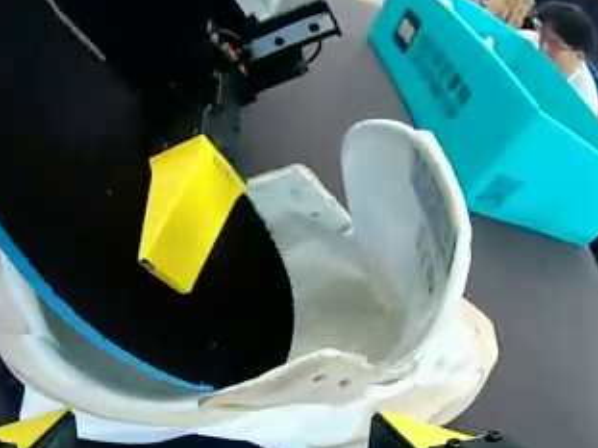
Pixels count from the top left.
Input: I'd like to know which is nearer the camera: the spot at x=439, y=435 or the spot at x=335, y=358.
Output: the spot at x=439, y=435
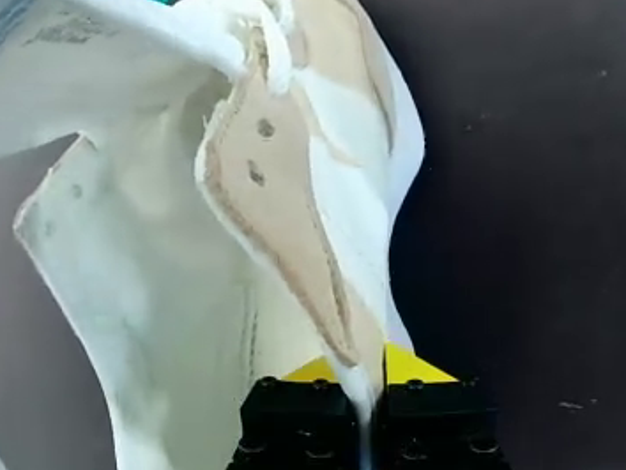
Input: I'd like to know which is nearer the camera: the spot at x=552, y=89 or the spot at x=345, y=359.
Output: the spot at x=345, y=359
